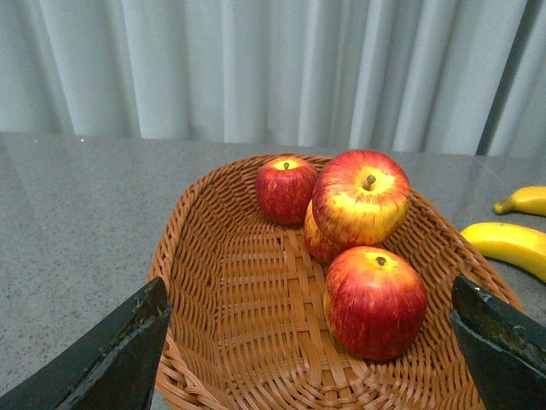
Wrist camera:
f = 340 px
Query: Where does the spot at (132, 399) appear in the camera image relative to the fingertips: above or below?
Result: below
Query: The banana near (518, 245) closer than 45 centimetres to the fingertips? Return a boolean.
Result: true
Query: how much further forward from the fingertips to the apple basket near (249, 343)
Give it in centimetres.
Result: about 8.6 centimetres
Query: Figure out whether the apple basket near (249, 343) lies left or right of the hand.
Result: left
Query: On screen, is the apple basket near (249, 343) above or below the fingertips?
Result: below
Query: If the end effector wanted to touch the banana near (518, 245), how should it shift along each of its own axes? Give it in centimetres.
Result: right 24.0 centimetres, down 13.2 centimetres, forward 19.9 centimetres
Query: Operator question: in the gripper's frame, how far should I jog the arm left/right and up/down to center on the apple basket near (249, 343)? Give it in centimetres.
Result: left 2.5 centimetres, down 13.7 centimetres
